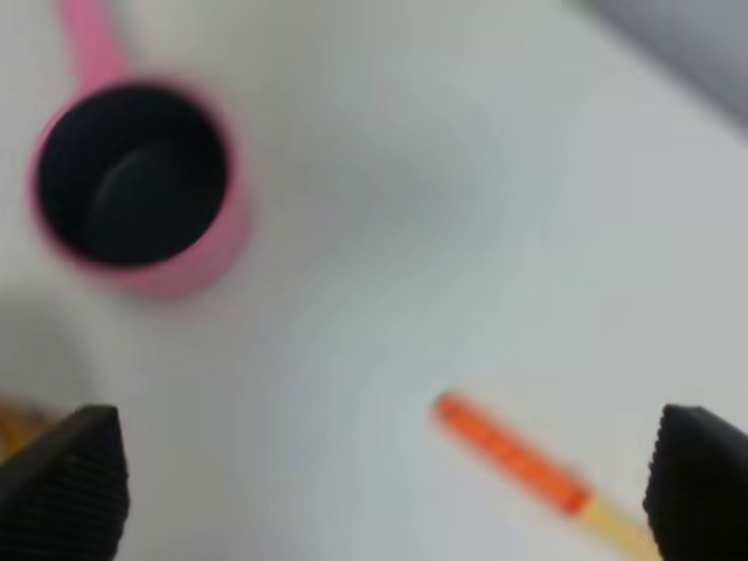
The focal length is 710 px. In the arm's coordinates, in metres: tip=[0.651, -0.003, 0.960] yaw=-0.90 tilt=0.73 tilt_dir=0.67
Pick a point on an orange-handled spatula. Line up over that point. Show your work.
Orange-handled spatula: at (514, 457)
Where the gripper would land: (364, 504)
Offset right in the image ≈ 0.067 m
Offset up in the image ≈ 0.021 m
Image right, in the arm's axes = (cos(yaw), sin(yaw)) = (cos(-0.90), sin(-0.90)) = (0.622, -0.783)
Image up, in the arm's axes = (-sin(yaw), cos(yaw)) = (0.783, 0.622)
Move = offset right × image right + offset up × image up = 0.067 × (0.622, -0.783) + 0.021 × (0.783, 0.622) = (0.058, -0.039) m
Target = tip + move = (0.651, -0.003) + (0.058, -0.039) = (0.709, -0.042) m
Length of the move = √(0.058² + (-0.039)²) = 0.070 m
Lined up before moving (within 0.02 m)? 0.070 ≥ 0.02, so no
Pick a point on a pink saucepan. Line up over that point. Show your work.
Pink saucepan: at (134, 187)
Where the gripper would land: (364, 504)
Offset right in the image ≈ -0.111 m
Offset up in the image ≈ 0.145 m
Image right, in the arm's axes = (cos(yaw), sin(yaw)) = (cos(-0.90), sin(-0.90)) = (0.622, -0.783)
Image up, in the arm's axes = (-sin(yaw), cos(yaw)) = (0.783, 0.622)
Move = offset right × image right + offset up × image up = -0.111 × (0.622, -0.783) + 0.145 × (0.783, 0.622) = (0.044, 0.177) m
Target = tip + move = (0.651, -0.003) + (0.044, 0.177) = (0.695, 0.174) m
Length of the move = √(0.044² + 0.177²) = 0.182 m
Lined up before moving (within 0.02 m)? 0.182 ≥ 0.02, so no
